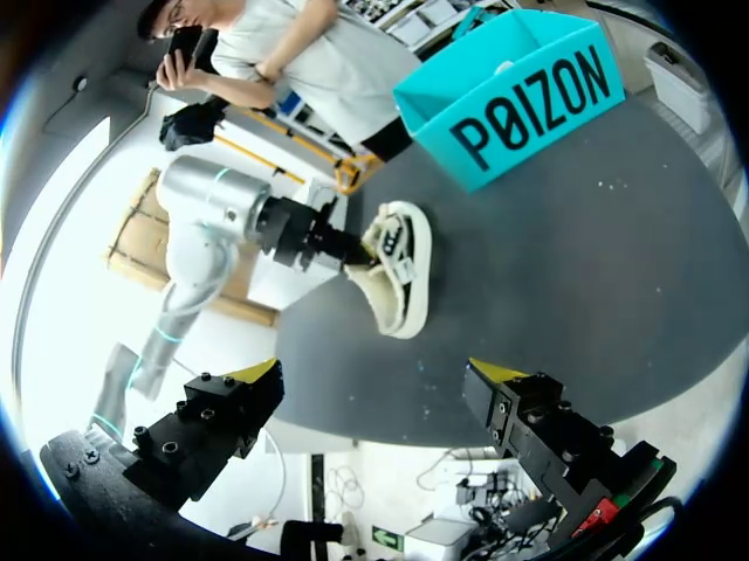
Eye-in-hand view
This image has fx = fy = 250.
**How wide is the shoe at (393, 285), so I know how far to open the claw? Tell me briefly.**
Edge to edge, the shoe at (393, 285) spans 135 mm.

